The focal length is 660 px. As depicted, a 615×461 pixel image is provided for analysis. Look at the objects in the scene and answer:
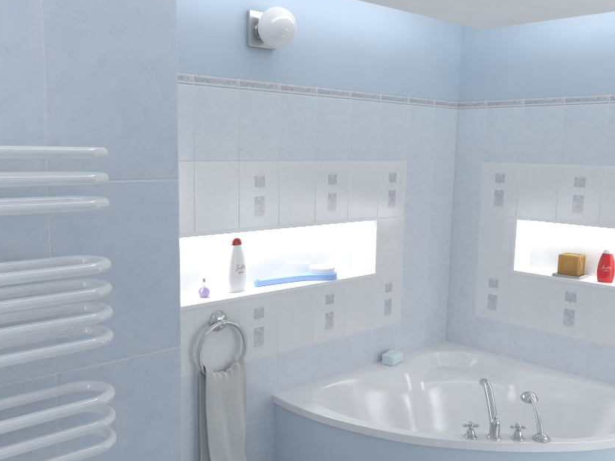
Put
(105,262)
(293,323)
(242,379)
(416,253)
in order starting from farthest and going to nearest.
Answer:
(416,253)
(293,323)
(242,379)
(105,262)

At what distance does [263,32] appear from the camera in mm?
3012

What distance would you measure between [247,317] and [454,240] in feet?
5.70

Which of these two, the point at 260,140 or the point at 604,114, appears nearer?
the point at 260,140

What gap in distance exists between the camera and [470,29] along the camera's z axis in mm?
4203

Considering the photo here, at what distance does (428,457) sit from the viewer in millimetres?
2976

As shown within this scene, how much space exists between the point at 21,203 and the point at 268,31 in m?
2.23

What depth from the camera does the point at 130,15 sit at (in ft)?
3.85

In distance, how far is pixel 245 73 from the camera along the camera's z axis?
3.13 m

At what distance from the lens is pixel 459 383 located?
3.94 meters

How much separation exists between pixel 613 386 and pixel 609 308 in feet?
1.44

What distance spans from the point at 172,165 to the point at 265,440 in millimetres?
2503

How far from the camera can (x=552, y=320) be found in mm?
3917

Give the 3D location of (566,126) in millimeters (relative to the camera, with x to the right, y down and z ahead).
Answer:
(1475, -590, 3785)

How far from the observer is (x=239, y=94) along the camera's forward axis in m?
3.11

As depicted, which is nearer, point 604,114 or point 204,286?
point 204,286

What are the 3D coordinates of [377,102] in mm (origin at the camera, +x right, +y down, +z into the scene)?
(397, -728, 3773)

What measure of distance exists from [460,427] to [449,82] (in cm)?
213

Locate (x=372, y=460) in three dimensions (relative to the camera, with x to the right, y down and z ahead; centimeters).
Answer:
(31, 108, 307)

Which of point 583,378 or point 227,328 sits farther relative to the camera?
point 583,378

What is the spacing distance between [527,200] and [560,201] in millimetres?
205

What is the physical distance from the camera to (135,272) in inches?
48.4

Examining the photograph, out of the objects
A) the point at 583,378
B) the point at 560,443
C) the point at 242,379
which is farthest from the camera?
the point at 583,378
